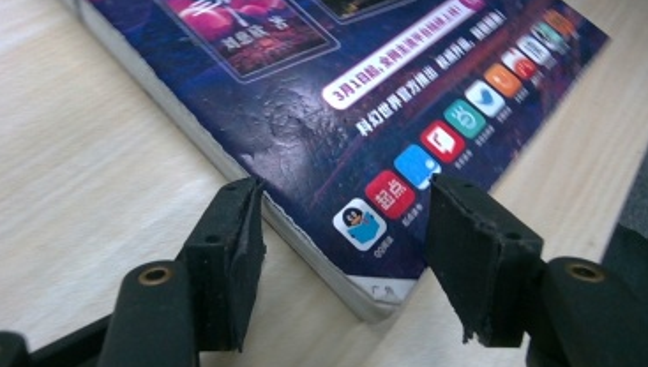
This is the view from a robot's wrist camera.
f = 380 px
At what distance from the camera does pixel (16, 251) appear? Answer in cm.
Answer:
9.6 cm
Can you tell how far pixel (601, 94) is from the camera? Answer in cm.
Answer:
17.5 cm
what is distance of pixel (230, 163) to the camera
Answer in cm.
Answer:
10.4 cm
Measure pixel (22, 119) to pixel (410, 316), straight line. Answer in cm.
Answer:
12.8 cm
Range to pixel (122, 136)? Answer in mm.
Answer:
115 mm
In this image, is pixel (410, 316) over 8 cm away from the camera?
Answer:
yes
